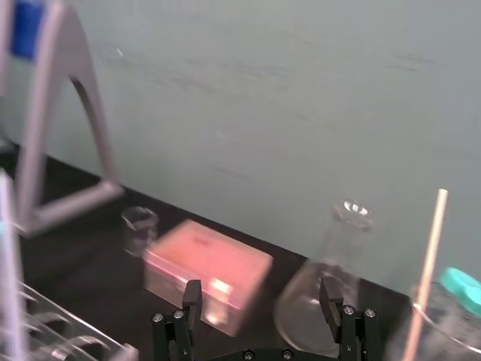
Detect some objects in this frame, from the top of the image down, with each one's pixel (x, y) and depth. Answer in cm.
1. gray plastic stand: [62, 53], 33.9 cm
2. small glass beaker: [140, 223], 38.6 cm
3. pink plastic box: [231, 272], 31.1 cm
4. glass erlenmeyer flask: [298, 317], 31.2 cm
5. clear bottle with teal cap: [451, 331], 25.0 cm
6. wooden stick: [410, 350], 25.6 cm

